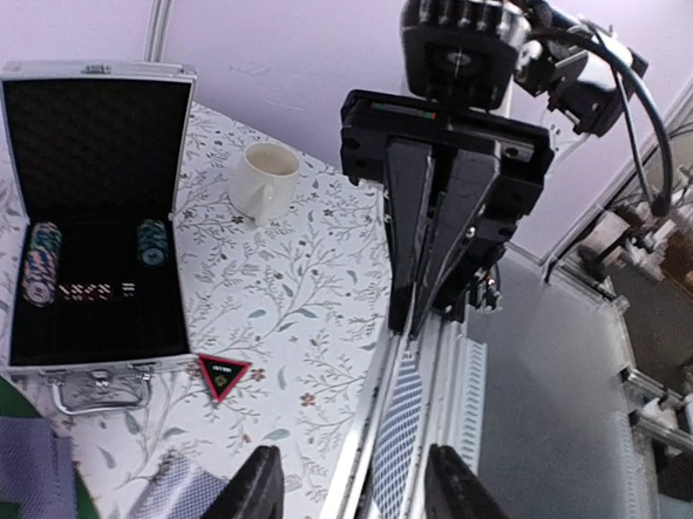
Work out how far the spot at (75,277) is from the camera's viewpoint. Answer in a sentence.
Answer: From where the picture was taken, the spot at (75,277) is about 39.6 cm away.
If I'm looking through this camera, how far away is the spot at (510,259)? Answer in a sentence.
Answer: From where the picture was taken, the spot at (510,259) is about 80.5 cm away.
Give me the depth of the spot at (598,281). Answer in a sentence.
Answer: The z-distance from the camera to the spot at (598,281) is 93.4 cm.
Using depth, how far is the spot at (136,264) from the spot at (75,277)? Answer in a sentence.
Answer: distance from the spot at (136,264) to the spot at (75,277) is roughly 8.0 cm
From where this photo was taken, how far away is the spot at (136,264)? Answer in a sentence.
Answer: The range from the camera to the spot at (136,264) is 44.7 cm.
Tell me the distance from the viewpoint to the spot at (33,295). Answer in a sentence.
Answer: The spot at (33,295) sits 35.0 cm from the camera.
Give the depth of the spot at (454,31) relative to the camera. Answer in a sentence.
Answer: The camera sees the spot at (454,31) at a depth of 9.4 cm.
